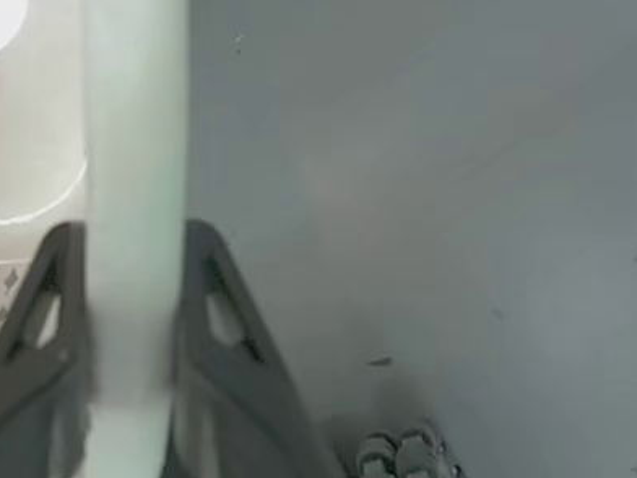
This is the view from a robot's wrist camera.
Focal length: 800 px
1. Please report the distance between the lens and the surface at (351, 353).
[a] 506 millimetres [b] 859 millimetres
[a] 506 millimetres
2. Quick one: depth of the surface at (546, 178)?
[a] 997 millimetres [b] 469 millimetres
[b] 469 millimetres
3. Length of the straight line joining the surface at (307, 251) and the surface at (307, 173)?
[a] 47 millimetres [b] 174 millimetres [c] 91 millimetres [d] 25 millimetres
[a] 47 millimetres
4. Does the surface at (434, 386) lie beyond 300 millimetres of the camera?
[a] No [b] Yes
[b] Yes
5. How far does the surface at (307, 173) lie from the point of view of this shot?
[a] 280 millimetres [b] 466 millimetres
[b] 466 millimetres
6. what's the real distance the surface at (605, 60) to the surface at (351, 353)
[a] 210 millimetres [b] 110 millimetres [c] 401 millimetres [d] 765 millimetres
[a] 210 millimetres
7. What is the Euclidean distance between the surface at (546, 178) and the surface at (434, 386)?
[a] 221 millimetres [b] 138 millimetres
[b] 138 millimetres
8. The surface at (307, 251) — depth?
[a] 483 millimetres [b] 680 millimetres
[a] 483 millimetres
